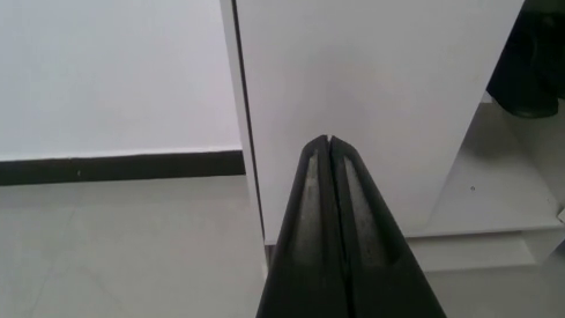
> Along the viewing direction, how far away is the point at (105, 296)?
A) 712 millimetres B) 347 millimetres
A
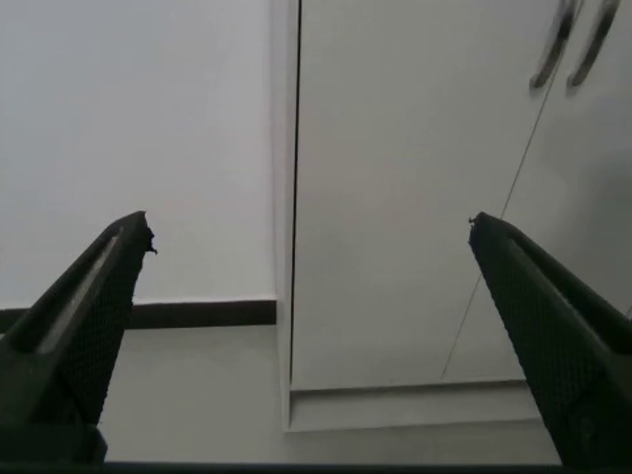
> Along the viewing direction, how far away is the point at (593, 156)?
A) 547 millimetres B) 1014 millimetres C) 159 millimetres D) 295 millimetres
A
